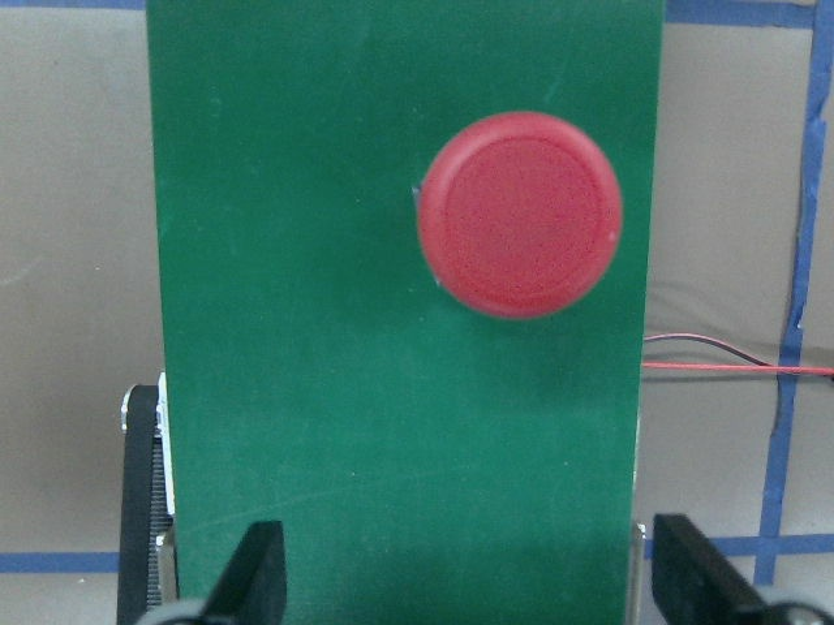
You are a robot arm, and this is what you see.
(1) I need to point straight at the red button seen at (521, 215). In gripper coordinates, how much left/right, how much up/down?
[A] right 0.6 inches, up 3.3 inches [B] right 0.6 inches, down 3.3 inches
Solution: [A]
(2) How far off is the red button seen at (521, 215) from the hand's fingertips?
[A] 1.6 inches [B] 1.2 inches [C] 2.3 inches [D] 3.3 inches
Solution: [D]
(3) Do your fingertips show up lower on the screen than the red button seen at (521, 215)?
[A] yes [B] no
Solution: [A]
